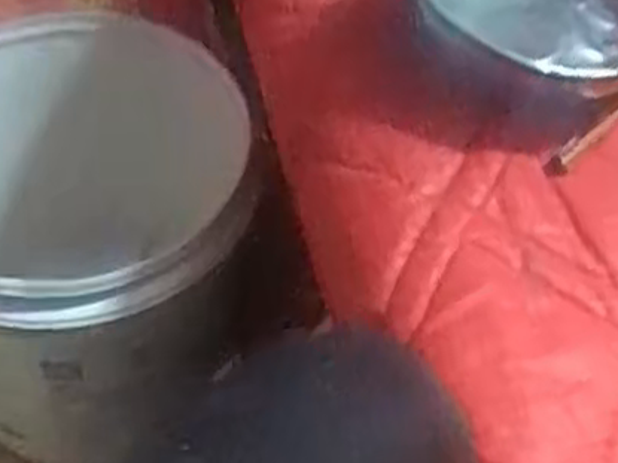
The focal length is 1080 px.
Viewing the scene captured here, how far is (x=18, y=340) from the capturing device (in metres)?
0.708

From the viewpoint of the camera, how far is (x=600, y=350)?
0.430 meters

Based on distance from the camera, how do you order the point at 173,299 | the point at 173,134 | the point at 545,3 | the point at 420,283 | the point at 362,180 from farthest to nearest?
the point at 173,134 > the point at 173,299 > the point at 545,3 > the point at 362,180 > the point at 420,283

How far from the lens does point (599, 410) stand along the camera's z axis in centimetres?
41.3

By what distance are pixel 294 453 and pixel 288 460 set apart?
2.6 cm

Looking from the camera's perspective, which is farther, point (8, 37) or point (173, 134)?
point (173, 134)

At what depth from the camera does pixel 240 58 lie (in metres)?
1.047

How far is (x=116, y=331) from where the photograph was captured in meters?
0.692

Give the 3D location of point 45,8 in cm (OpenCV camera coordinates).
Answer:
(-22.1, -18.7, 88.7)

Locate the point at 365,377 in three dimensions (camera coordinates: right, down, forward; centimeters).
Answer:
(4.0, 10.3, 76.8)

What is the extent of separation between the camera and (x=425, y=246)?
46.1 cm

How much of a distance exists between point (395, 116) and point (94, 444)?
44.8cm

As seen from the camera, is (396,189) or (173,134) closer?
(396,189)

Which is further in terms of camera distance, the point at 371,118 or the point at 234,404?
the point at 234,404

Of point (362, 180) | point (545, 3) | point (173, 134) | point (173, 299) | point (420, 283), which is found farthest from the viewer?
point (173, 134)

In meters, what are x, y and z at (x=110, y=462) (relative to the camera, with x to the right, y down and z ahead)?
(-0.157, 0.183, 0.857)

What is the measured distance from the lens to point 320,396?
0.785 metres

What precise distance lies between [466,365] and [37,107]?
22.47 inches

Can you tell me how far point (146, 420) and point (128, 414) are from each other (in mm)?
18

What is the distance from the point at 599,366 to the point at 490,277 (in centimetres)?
5.5

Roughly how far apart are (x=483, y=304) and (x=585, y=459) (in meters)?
0.071

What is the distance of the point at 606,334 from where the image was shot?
436 millimetres

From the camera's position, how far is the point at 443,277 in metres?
0.448
